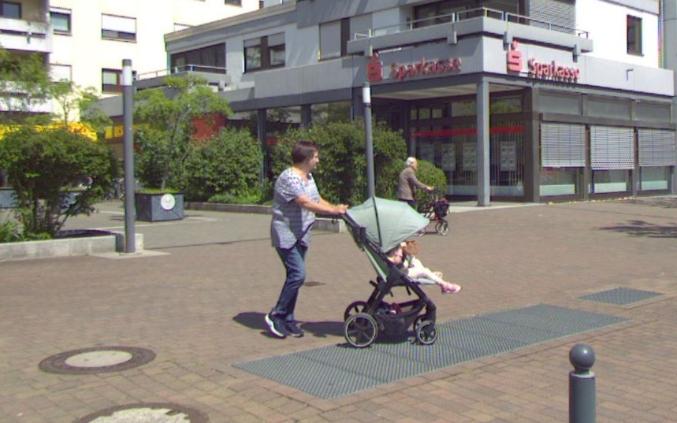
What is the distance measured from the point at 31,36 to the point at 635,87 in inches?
1039

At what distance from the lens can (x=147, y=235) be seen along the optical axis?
16009 mm

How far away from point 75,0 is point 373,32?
64.3 ft

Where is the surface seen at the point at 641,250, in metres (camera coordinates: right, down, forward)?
(4.69, 0.58, 11.95)

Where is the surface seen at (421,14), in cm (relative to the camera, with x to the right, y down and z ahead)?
(282, -641, 2592)

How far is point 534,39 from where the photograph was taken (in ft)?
71.8

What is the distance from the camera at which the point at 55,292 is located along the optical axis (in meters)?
8.55

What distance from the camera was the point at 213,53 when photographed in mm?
34295

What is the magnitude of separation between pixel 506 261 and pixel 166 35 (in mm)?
28766

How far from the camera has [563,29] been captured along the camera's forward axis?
2274cm

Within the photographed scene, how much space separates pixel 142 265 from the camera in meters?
11.0

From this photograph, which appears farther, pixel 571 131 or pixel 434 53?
pixel 571 131

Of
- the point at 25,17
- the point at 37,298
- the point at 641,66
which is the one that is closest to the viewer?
the point at 37,298

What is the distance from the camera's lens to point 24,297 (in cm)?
830

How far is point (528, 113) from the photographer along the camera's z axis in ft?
72.1

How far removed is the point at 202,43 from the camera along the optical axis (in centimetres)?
3420

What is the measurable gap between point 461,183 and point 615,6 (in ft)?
25.5

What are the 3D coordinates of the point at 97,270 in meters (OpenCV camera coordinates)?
(-3.09, 0.72, 10.32)

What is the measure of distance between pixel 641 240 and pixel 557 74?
33.4 ft

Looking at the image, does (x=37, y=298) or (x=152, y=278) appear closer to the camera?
(x=37, y=298)

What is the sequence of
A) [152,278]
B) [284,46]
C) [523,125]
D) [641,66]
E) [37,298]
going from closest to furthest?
[37,298] < [152,278] < [523,125] < [641,66] < [284,46]

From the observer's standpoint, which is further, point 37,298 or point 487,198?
point 487,198

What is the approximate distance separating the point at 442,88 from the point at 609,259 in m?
12.5
